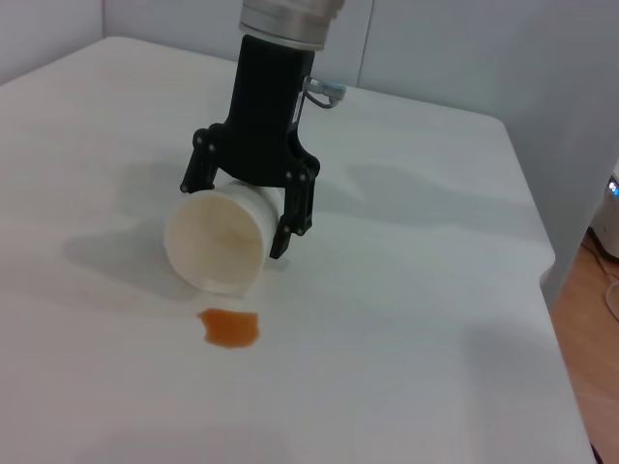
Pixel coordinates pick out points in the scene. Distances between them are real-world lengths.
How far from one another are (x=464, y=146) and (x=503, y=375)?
16.32 inches

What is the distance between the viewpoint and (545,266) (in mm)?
512

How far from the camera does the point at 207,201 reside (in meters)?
0.385

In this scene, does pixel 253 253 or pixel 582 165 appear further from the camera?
pixel 582 165

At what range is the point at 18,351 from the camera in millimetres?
328

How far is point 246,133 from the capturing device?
1.268 feet

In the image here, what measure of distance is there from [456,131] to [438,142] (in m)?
0.059

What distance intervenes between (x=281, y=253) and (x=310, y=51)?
5.84 inches

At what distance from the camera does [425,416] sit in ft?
1.113

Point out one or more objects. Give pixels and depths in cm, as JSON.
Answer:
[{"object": "cup", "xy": [217, 240], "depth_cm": 39.8}, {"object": "stain", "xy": [230, 328], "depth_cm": 37.4}]

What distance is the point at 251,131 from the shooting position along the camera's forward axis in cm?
38.5

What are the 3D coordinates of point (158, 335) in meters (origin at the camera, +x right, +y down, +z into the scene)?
(-0.088, 0.062, 0.358)

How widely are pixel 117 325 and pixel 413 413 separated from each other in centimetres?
18.3

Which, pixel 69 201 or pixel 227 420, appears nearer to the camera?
pixel 227 420

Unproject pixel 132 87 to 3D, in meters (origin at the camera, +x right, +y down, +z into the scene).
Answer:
(-0.204, -0.177, 0.712)

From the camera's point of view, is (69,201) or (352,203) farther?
(352,203)

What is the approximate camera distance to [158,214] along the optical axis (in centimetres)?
47.7

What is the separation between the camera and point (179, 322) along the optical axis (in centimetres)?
37.1
